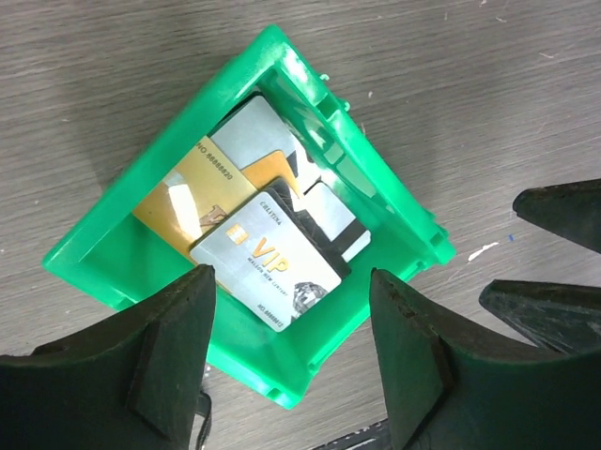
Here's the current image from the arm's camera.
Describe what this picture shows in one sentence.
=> A plastic tray holding several overlapping cards sits on a grey wood-grain surface, with dark gripper fingers at the edges of the view.
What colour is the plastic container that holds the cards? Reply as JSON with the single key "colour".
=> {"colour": "green"}
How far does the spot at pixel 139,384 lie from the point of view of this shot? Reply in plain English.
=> It's roughly 0.079 meters from the lens.
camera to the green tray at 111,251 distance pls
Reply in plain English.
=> It's 0.166 meters away.
